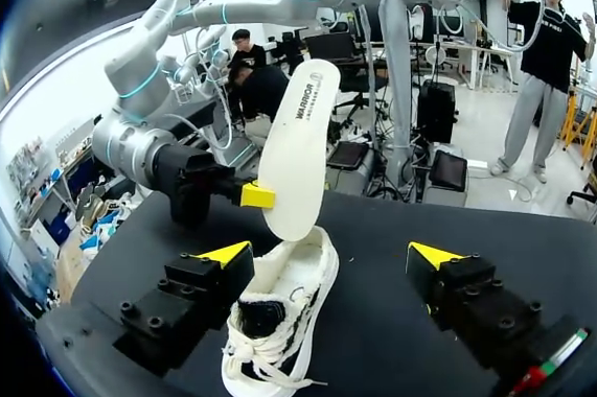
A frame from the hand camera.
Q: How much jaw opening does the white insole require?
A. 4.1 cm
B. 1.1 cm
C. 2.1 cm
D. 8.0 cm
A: D
